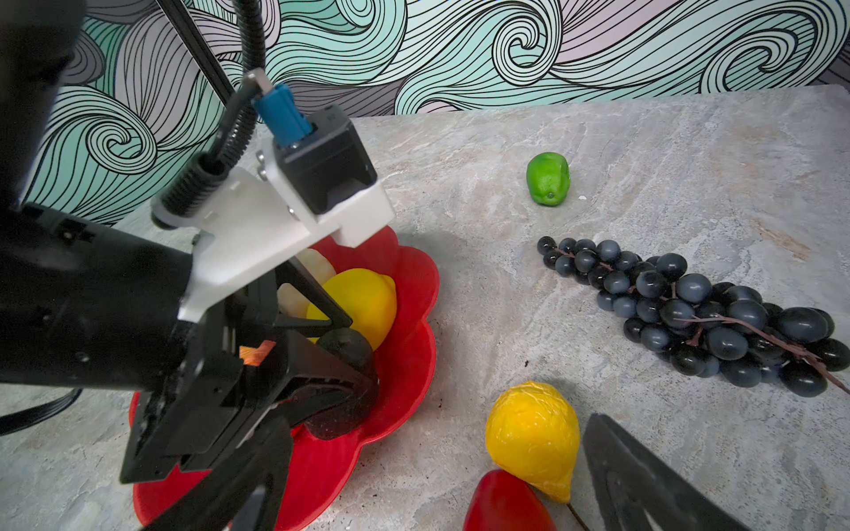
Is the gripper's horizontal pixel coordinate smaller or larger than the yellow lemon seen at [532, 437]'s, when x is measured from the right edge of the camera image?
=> Larger.
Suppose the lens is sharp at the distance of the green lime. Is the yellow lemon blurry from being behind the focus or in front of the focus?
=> In front of the focus.
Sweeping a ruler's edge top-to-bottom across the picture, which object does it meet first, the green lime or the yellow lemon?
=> The green lime.
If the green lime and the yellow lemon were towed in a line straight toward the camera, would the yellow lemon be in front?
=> Yes.
